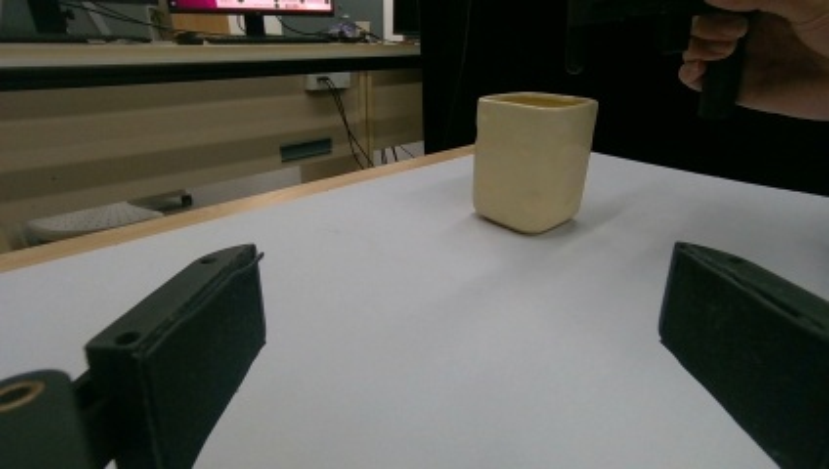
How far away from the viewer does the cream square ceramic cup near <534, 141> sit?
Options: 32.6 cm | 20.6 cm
32.6 cm
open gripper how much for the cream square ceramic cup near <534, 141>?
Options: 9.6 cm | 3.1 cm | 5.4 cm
9.6 cm
